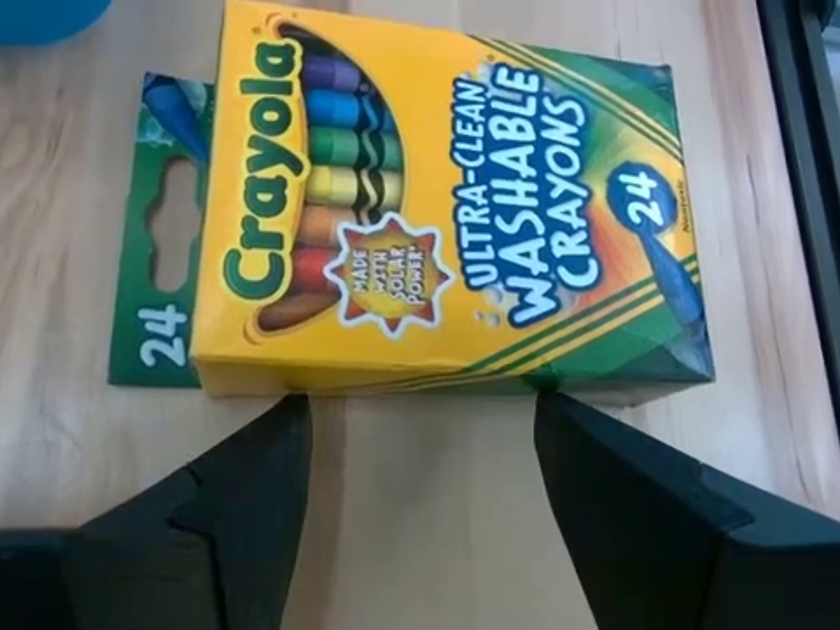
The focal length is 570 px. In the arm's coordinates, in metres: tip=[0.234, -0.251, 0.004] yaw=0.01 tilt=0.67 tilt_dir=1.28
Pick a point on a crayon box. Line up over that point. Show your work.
Crayon box: pixel (417, 209)
Where the gripper would land: (405, 425)
Error right in the picture ≈ -0.006 m, ignoring height (the point only appears right of the landing spot because of the viewpoint)
Error up in the picture ≈ 0.036 m
Picture right, in the arm's axes = (cos(yaw), sin(yaw)) = (cos(0.01), sin(0.01)) = (1.000, 0.010)
Picture up, in the arm's axes = (-sin(yaw), cos(yaw)) = (-0.010, 1.000)
Move = error right × picture right + error up × picture up = -0.006 × (1.000, 0.010) + 0.036 × (-0.010, 1.000) = (-0.006, 0.036) m
Goal = tip + move = (0.234, -0.251) + (-0.006, 0.036) = (0.228, -0.215) m
Distance to move = √((-0.006)² + 0.036²) = 0.036 m
Lined up before the move (within 0.02 m)? 0.036 ≥ 0.02, so no
